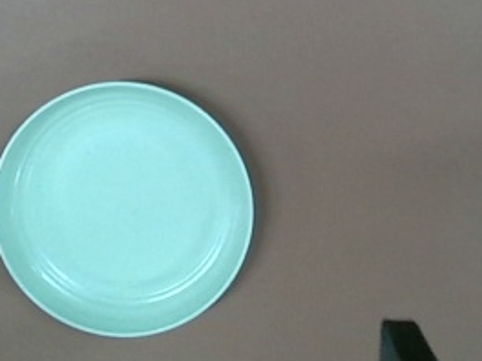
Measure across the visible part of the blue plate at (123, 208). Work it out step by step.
Actual span ≈ 19.9 cm
Edges: (122, 82), (122, 336)
Apparent span = 336 − 82 = 254 px
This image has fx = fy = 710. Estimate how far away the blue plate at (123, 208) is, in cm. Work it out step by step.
Distance from the camera = focal length × actual span / apparent span = 710 × 19.9 / 254 = 55.6 cm
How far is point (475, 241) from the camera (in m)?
0.555
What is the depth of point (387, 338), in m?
0.142
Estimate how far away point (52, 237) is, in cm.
55.6
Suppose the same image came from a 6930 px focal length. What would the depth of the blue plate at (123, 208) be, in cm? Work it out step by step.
Distance from the camera = focal length × actual span / apparent span = 6930 × 19.9 / 254 = 542.9 cm
